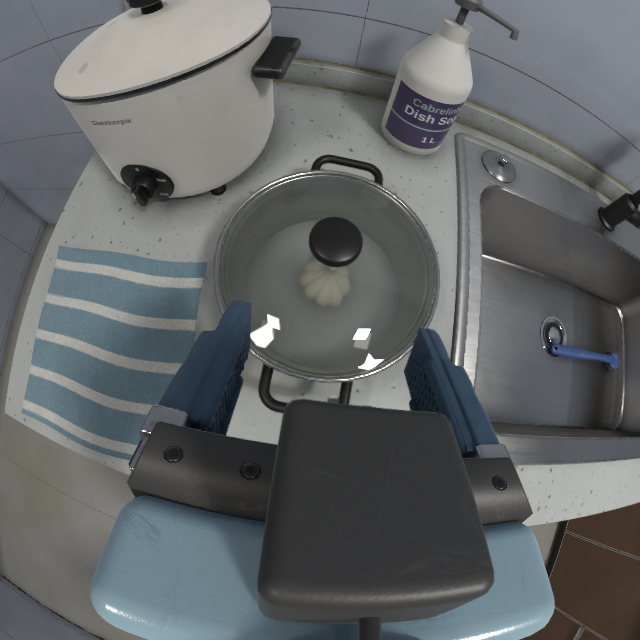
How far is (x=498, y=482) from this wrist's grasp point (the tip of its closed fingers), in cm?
10.5

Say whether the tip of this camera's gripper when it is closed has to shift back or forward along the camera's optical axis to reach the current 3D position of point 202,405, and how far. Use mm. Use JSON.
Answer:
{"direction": "back", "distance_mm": 68}

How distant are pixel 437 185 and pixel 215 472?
452 mm

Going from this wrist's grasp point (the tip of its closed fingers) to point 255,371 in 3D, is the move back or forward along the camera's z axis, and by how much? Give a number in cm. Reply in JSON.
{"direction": "forward", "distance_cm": 17.5}

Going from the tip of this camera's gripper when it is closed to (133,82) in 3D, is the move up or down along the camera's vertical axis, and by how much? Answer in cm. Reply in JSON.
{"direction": "up", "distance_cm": 20.5}

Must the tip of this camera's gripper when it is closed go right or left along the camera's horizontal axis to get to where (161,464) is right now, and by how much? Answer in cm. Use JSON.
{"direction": "left", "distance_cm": 4.1}

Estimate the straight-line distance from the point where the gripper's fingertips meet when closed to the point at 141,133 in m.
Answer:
0.268

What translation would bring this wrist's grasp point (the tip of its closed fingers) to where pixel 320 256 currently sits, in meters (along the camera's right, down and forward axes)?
(-0.006, -0.056, 0.076)

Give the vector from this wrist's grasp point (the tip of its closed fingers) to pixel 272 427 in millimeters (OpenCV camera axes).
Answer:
(-56, 103, 163)

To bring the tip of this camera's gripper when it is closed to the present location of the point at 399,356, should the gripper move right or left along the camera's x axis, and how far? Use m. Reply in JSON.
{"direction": "right", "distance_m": 0.061}

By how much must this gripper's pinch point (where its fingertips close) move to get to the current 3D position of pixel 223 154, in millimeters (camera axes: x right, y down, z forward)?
(-113, -192, 155)

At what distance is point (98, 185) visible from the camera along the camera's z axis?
0.370 meters

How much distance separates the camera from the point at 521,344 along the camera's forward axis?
0.567m

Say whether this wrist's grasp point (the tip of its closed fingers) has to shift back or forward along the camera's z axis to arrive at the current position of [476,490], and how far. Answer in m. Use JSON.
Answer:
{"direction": "back", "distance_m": 0.094}

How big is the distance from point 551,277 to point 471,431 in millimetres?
717

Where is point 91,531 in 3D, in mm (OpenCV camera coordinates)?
(-950, 879, 897)

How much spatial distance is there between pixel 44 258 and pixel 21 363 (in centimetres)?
15.3

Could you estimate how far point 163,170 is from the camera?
0.976 feet

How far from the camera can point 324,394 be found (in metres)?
0.333

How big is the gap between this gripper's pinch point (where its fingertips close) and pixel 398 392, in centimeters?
21.0
